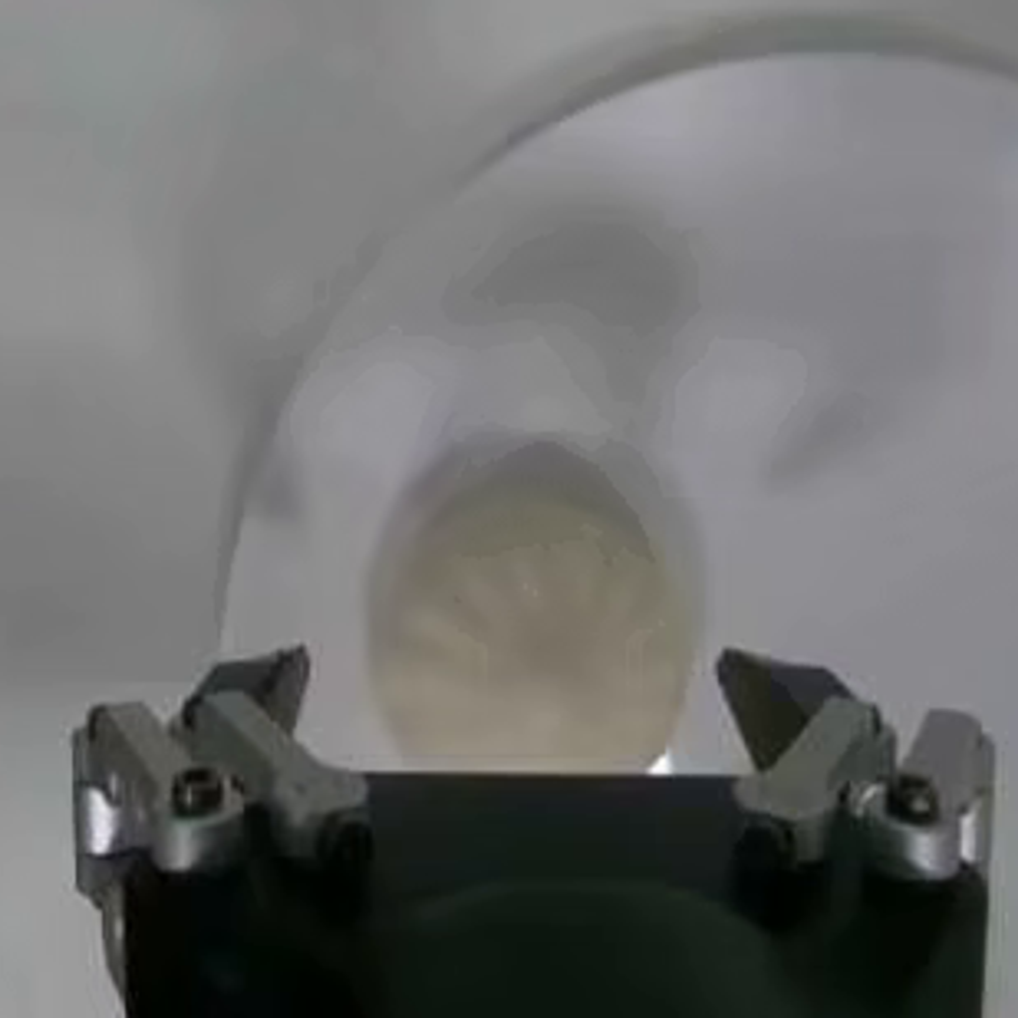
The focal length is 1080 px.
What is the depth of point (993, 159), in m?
0.290
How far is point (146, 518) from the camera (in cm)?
29.2
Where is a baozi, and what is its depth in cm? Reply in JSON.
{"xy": [528, 604], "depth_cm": 27.7}
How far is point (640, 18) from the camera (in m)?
0.303
